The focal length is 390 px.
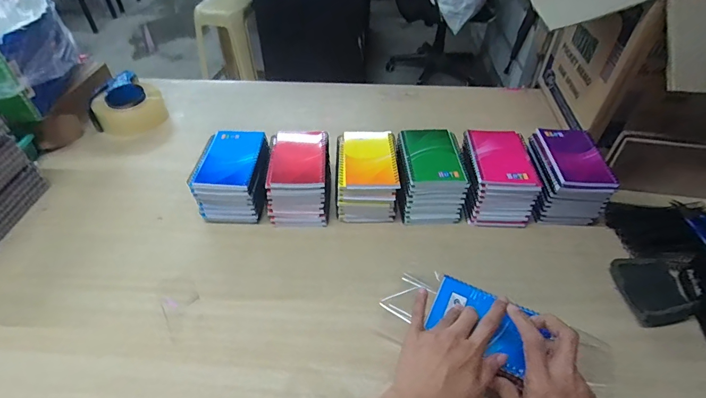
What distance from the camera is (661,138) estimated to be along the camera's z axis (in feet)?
2.128

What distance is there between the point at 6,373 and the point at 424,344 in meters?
0.497

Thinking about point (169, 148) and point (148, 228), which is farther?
point (169, 148)

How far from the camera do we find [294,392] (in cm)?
45.5

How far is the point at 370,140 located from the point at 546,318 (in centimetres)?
37.0

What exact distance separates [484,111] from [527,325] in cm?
58.6

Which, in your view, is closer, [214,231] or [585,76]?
[214,231]

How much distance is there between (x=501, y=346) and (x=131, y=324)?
460 mm

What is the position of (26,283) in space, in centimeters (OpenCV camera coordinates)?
(-46.5, 12.0, 55.5)

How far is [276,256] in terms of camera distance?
1.955ft

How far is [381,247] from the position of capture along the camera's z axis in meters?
0.602

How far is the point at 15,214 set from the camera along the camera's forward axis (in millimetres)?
654

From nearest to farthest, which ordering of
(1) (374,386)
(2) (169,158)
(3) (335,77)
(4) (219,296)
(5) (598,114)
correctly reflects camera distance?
(1) (374,386) → (4) (219,296) → (5) (598,114) → (2) (169,158) → (3) (335,77)

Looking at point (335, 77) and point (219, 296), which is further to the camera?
point (335, 77)

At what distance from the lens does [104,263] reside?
22.82 inches

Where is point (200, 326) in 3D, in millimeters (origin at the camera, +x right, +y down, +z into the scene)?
(-201, 168, 512)

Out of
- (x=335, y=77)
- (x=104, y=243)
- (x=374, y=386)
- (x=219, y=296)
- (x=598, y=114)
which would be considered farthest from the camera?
(x=335, y=77)

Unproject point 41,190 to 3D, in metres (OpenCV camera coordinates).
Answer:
(-0.558, -0.015, 0.697)

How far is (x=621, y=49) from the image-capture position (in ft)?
2.075

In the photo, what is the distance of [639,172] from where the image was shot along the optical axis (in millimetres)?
710

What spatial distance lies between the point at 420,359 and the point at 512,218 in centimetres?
34.7

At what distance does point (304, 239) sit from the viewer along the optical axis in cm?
61.8

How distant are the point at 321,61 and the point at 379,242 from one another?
196.0cm
